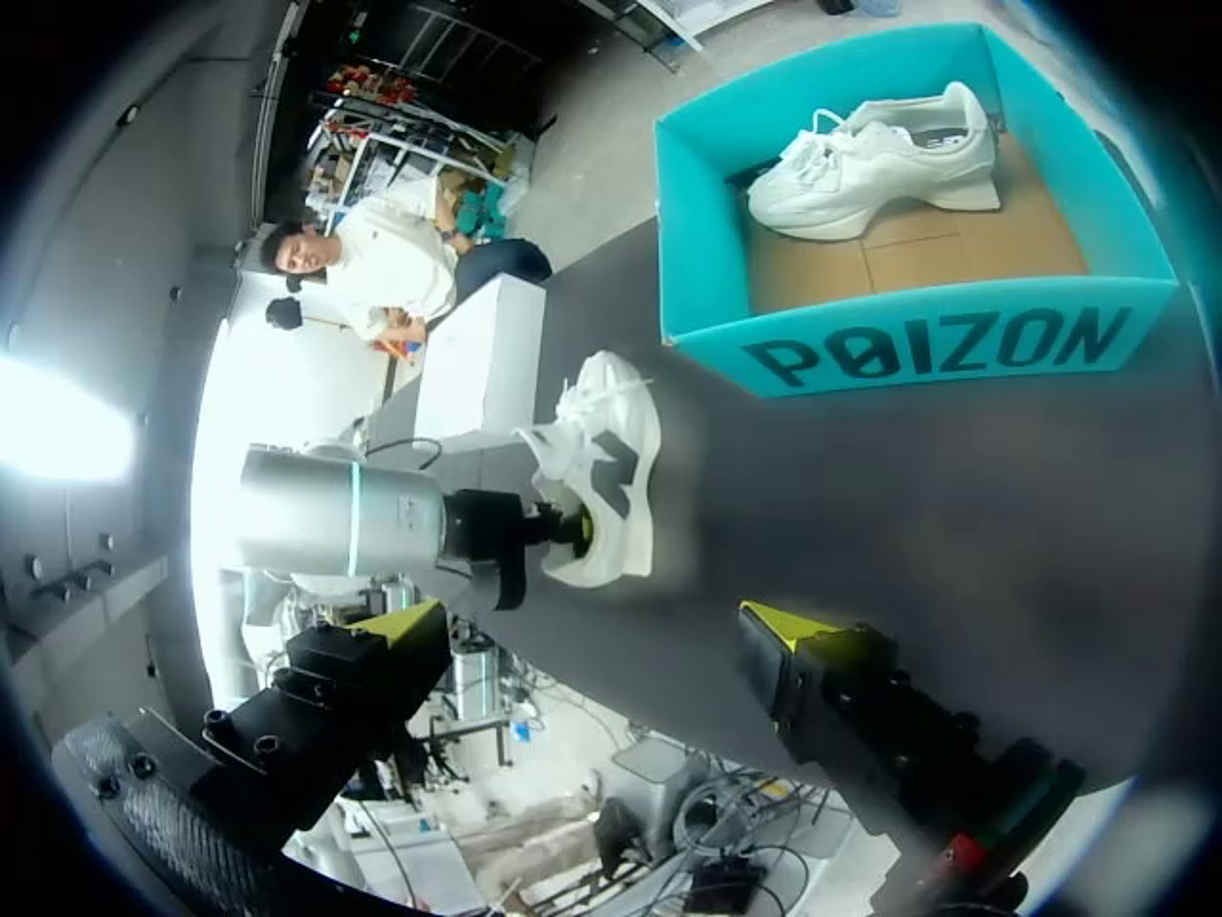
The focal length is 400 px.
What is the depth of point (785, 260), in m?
0.354
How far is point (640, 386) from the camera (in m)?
0.478
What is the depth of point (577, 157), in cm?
214.0
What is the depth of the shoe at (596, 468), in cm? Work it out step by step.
Physical size ≈ 25.5 cm
Endpoints: (579, 373), (616, 578)
Size in the image = √((616 − 579)² + (578 − 373)²) = 208 px
Distance from the camera = focal length × physical size ÷ size in the image = 400 × 25.5 ÷ 208 = 49.0 cm
